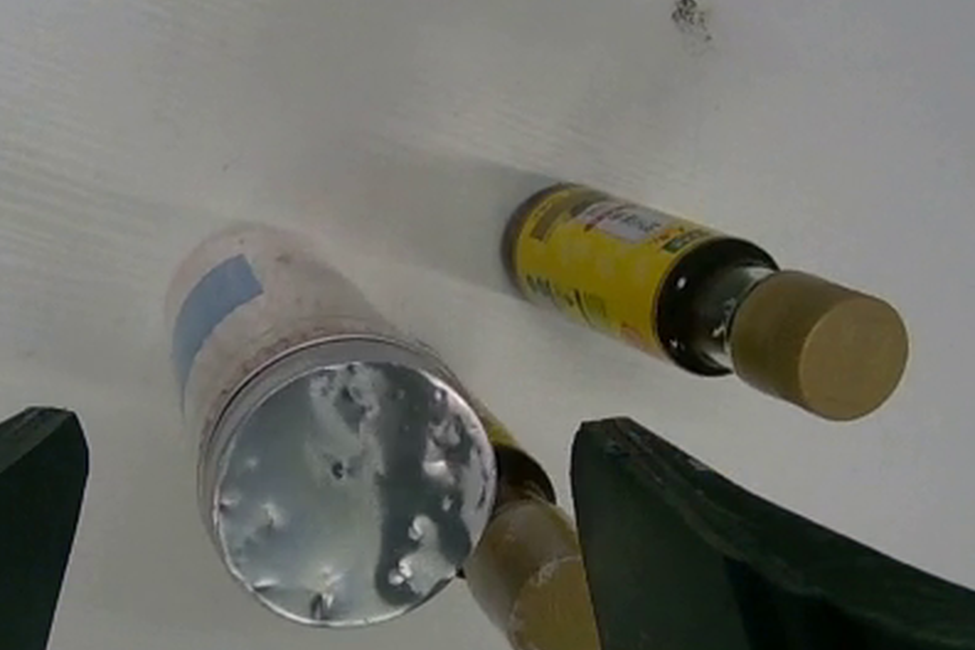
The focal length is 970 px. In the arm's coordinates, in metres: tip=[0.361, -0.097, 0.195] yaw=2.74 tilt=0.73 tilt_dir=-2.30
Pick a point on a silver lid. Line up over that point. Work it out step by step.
Silver lid: at (345, 493)
Where the gripper would land: (286, 385)
Error right in the picture ≈ 0.011 m
Error up in the picture ≈ -0.021 m
Picture right, in the arm's axes = (cos(yaw), sin(yaw)) = (cos(2.74), sin(2.74)) = (-0.920, 0.391)
Picture up, in the arm's axes = (-sin(yaw), cos(yaw)) = (-0.391, -0.920)
Move = error right × picture right + error up × picture up = 0.011 × (-0.920, 0.391) + (-0.021) × (-0.391, -0.920) = (-0.002, 0.024) m
Goal = tip + move = (0.361, -0.097) + (-0.002, 0.024) = (0.359, -0.073) m
Distance to move = √((-0.002)² + 0.024²) = 0.024 m
Lined up before moving (within 0.02 m)? 0.024 ≥ 0.02, so no
